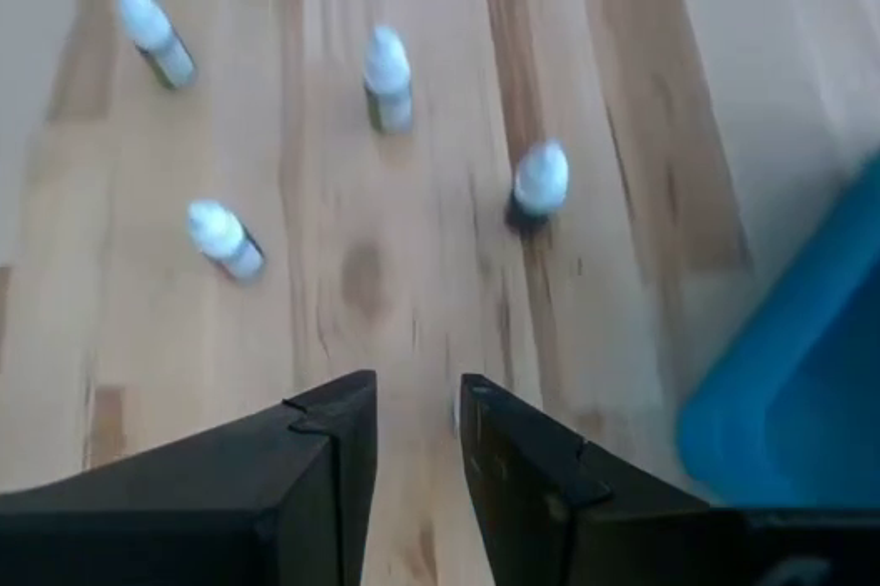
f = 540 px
Suppose the image is a map with north at the bottom. Is the white cap at x=386, y=52 north of the tiny bottle at x=222, y=239?
(A) no (B) yes
(A)
Name the side of the white cap at x=386, y=52 where the tiny bottle at x=222, y=239 isn't, left or right.
(A) right (B) left
(A)
Which of the tiny bottle at x=222, y=239 or the white cap at x=386, y=52 survives longer if the picture is cropped downward from its top?
(A) the tiny bottle (B) the white cap
(A)
Imagine showing someone this image flipped left-to-right; which object would they see farther right, the tiny bottle at x=222, y=239 or the white cap at x=386, y=52?
(A) the white cap (B) the tiny bottle
(B)
